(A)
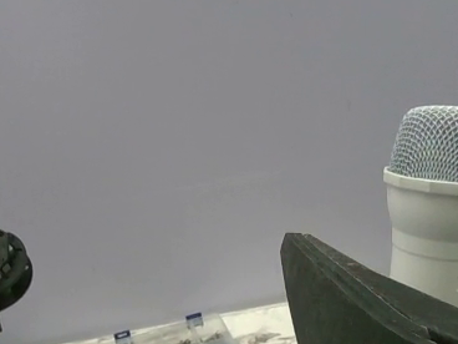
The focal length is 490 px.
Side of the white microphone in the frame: right.
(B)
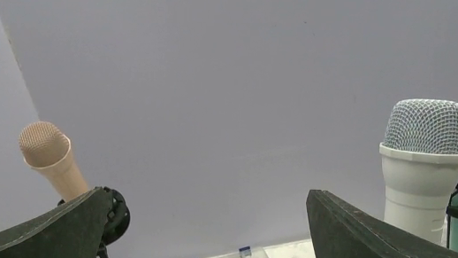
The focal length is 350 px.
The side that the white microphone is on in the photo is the right.
